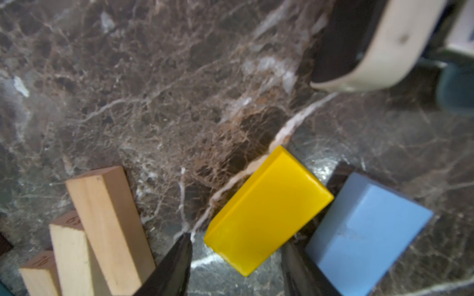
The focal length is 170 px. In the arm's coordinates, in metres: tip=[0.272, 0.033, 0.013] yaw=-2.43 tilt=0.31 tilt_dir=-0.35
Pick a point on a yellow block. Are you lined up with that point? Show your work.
Yellow block: at (266, 210)
Going straight down, the gripper lands at: (236, 243)
Error right in the image ≈ 0.016 m
Error up in the image ≈ 0.027 m
Image right, in the arm's axes = (cos(yaw), sin(yaw)) = (cos(-2.43), sin(-2.43)) = (-0.757, -0.653)
Image up, in the arm's axes = (-sin(yaw), cos(yaw)) = (0.653, -0.757)
Move = error right × image right + error up × image up = 0.016 × (-0.757, -0.653) + 0.027 × (0.653, -0.757) = (0.006, -0.031) m
New position = tip + move = (0.272, 0.033) + (0.006, -0.031) = (0.278, 0.002) m
Length of the move = √(0.006² + (-0.031)²) = 0.032 m
Lined up (within 0.02 m)? 0.032 ≥ 0.02, so no
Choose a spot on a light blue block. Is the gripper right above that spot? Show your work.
Light blue block: at (366, 231)
Going straight down, the gripper lands at: (236, 243)
Error right in the image ≈ 0.060 m
Error up in the image ≈ 0.021 m
Image right, in the arm's axes = (cos(yaw), sin(yaw)) = (cos(-2.43), sin(-2.43)) = (-0.757, -0.653)
Image up, in the arm's axes = (-sin(yaw), cos(yaw)) = (0.653, -0.757)
Move = error right × image right + error up × image up = 0.060 × (-0.757, -0.653) + 0.021 × (0.653, -0.757) = (-0.032, -0.055) m
New position = tip + move = (0.272, 0.033) + (-0.032, -0.055) = (0.240, -0.022) m
Length of the move = √((-0.032)² + (-0.055)²) = 0.064 m
Lined up (within 0.02 m)? 0.064 ≥ 0.02, so no
